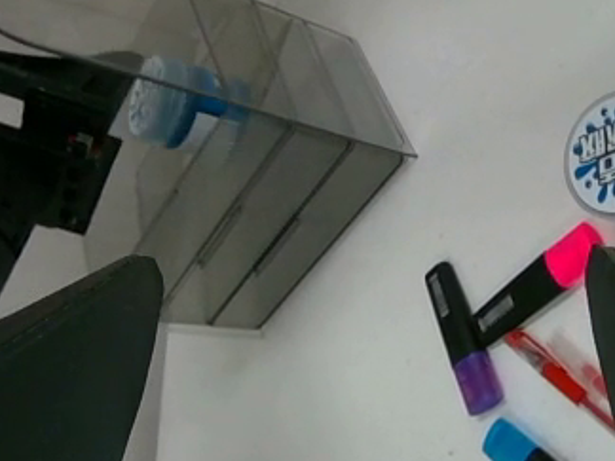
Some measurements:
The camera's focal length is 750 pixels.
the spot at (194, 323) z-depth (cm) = 67.7
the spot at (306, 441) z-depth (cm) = 63.2
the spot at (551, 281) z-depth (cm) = 43.3
